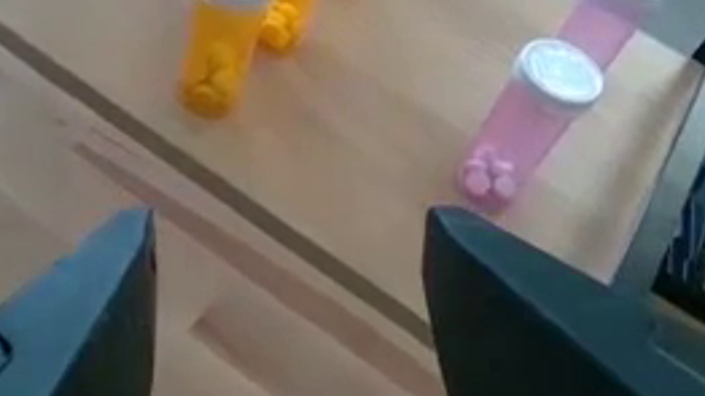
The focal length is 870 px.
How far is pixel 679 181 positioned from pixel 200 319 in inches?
8.80

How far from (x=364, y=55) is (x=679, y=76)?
0.143m

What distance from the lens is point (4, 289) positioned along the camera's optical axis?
1.325 ft

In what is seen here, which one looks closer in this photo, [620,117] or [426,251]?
[426,251]

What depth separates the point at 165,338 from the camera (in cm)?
41.6

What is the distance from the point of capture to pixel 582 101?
0.275m

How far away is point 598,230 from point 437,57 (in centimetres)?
9.0

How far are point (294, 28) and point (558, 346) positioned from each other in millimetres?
269

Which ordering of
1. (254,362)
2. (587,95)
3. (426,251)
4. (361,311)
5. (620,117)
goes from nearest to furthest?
(426,251)
(587,95)
(620,117)
(254,362)
(361,311)

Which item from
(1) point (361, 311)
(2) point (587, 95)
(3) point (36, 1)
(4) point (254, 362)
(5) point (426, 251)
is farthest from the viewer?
(1) point (361, 311)

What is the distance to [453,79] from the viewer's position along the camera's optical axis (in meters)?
0.355

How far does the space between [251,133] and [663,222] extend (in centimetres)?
13.8

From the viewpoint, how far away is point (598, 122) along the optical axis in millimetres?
367

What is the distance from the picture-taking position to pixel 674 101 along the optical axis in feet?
1.267

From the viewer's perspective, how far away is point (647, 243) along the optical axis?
0.294m

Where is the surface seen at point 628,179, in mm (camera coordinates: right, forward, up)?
(103, 352, 9)

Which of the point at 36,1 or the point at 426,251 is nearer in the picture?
the point at 426,251

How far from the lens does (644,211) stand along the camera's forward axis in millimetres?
310

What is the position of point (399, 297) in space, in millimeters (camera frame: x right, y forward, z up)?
(14, 289, -31)

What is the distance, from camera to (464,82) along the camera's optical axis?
357 millimetres

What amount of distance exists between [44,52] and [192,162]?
0.229 feet

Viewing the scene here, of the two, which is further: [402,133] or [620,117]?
[620,117]

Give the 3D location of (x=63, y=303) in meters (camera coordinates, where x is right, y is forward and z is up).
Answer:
(-0.026, 0.075, -0.009)
